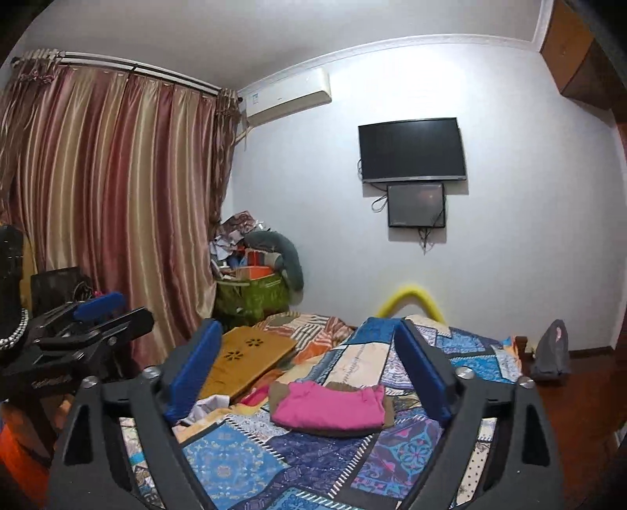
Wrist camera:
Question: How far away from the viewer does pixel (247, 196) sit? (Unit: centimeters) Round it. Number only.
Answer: 224

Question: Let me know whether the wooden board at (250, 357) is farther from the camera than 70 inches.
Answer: nope

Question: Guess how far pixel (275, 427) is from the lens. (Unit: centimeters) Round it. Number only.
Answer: 47

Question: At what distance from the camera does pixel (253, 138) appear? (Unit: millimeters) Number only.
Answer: 2125

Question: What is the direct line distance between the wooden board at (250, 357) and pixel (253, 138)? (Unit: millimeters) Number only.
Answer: 2021

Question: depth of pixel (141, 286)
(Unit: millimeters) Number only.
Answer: 1393

